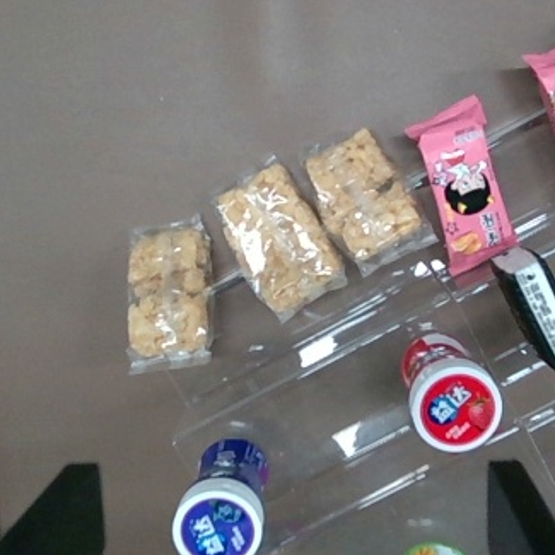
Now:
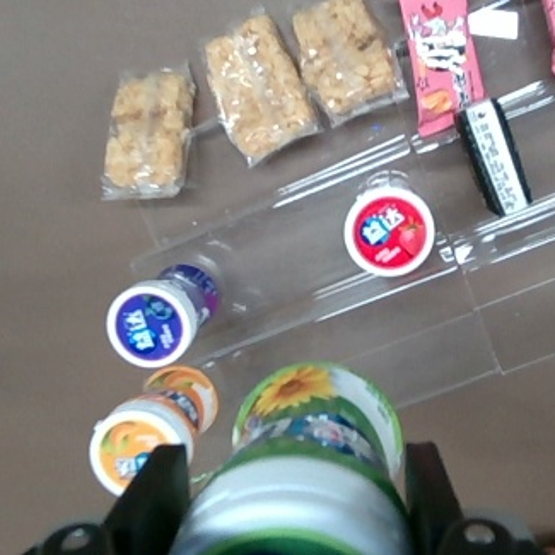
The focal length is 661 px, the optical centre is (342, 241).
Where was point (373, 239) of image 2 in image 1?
[442, 418]
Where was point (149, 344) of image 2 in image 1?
[219, 548]
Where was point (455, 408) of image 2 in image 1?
hidden
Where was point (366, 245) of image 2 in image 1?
[435, 424]
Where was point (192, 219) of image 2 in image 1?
[221, 375]
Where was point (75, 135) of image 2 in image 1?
[86, 298]
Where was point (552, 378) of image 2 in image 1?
out of view
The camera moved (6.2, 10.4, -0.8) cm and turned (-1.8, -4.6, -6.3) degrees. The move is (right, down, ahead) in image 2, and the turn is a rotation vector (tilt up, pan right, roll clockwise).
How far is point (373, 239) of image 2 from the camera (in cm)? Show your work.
In image 1: (442, 418)
Lens distortion: small
Without the rotation = (442, 418) rotated by (1.8, 4.6, 6.3) degrees = (477, 411)
Parallax in y = 411 − 239 = 172 px
Pixels from centre = 411 − 241 = 170 px
Depth = (focal length × move down − pixels from centre × move ahead) / parallax = (661 × 10.4 − 170 × (-0.8)) / 172 = (6874.4 − (-136)) / 172 = 7010.4 / 172 = 40.8 cm
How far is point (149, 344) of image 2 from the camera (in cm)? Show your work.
In image 1: (219, 548)
Lens distortion: small
Without the rotation = (219, 548) rotated by (1.8, 4.6, 6.3) degrees = (244, 507)
Parallax in y = 507 − 344 = 163 px
Pixels from centre = 507 − 241 = 266 px
Depth = (focal length × move down − pixels from centre × move ahead) / parallax = (661 × 10.4 − 266 × (-0.8)) / 163 = (6874.4 − (-212.8)) / 163 = 7087.2 / 163 = 43.5 cm
